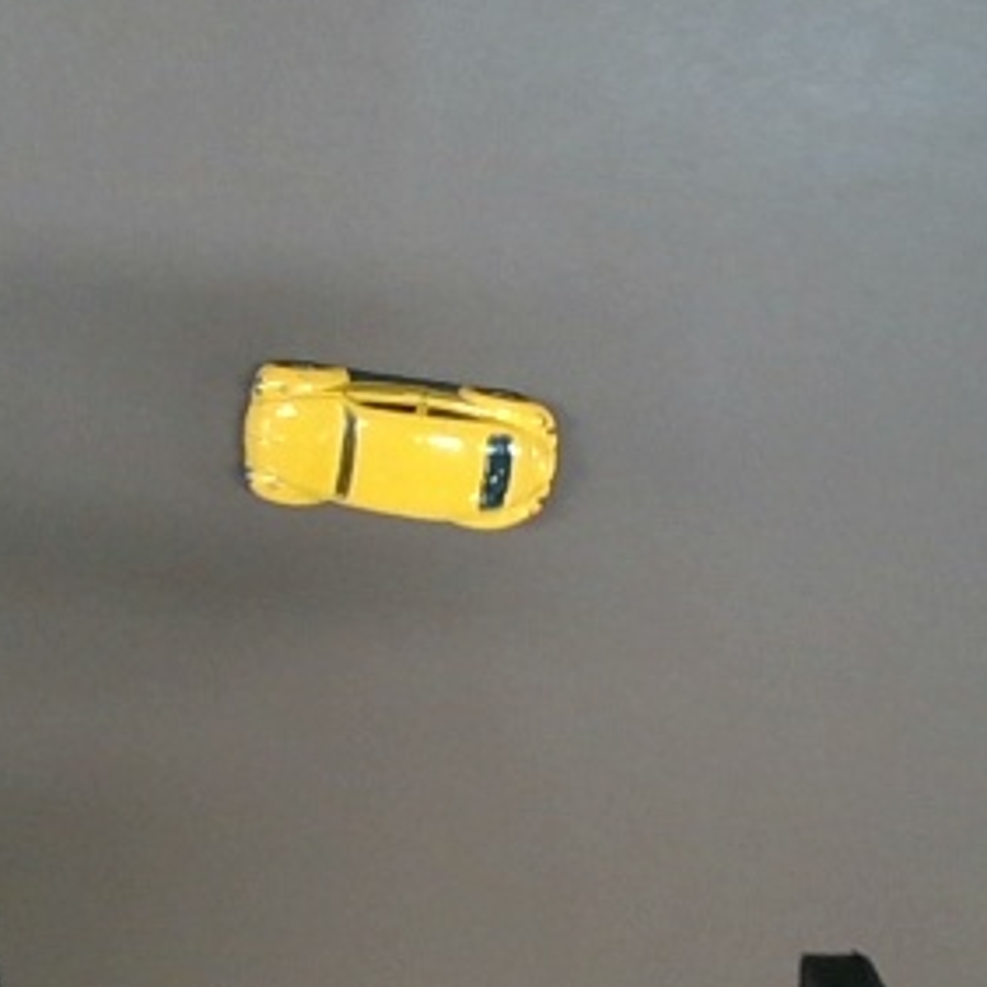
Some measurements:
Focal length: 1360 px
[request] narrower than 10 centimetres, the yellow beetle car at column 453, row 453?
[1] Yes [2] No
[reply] [1] Yes
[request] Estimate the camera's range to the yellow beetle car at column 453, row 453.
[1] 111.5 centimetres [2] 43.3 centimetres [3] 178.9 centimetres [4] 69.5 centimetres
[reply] [2] 43.3 centimetres
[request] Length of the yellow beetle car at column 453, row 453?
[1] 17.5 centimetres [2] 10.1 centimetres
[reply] [2] 10.1 centimetres
